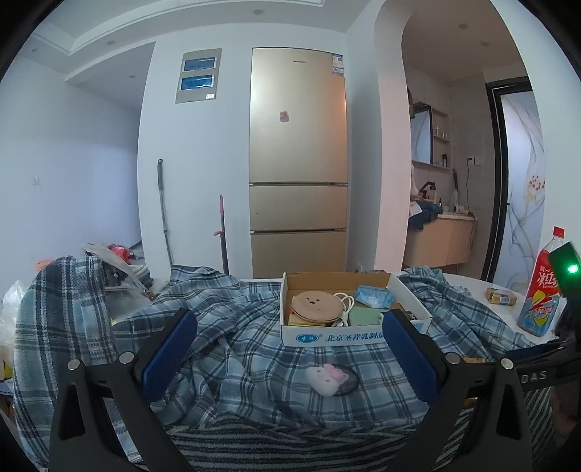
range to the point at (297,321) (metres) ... 0.3
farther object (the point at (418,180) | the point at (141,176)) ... point at (418,180)
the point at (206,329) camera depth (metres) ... 0.3
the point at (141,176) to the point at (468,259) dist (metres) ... 2.9
